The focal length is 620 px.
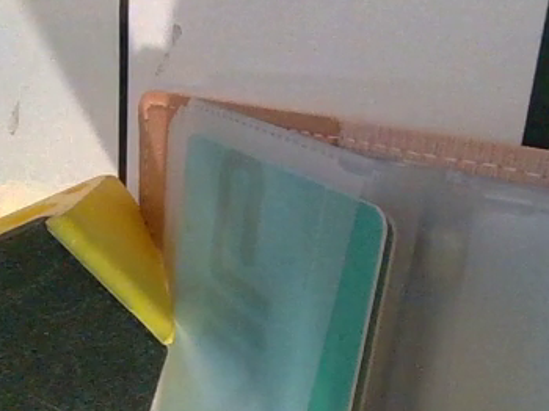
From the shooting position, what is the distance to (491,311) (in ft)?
0.27

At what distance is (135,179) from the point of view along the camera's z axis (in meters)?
0.15

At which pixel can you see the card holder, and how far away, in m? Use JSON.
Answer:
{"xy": [505, 152], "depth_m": 0.082}

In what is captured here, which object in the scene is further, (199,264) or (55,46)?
(55,46)

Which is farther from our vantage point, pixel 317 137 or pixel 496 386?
pixel 317 137

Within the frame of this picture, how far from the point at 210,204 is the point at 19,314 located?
40mm

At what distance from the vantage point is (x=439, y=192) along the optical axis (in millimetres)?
87

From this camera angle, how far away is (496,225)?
0.08 m

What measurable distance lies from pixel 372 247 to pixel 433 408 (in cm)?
2.6

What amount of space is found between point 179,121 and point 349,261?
0.05 m

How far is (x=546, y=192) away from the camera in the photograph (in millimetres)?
78

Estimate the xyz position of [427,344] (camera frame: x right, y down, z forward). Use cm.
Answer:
(2.3, 2.1, 9.0)

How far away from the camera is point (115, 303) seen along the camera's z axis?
0.12 m

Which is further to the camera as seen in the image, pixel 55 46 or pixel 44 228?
pixel 55 46

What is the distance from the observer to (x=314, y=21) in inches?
4.10

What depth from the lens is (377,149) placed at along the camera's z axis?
9.7 cm

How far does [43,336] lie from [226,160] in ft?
0.15

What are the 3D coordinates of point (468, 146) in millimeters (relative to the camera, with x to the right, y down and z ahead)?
(27, -8, 86)

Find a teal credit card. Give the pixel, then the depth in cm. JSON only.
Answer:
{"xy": [270, 325], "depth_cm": 10.9}
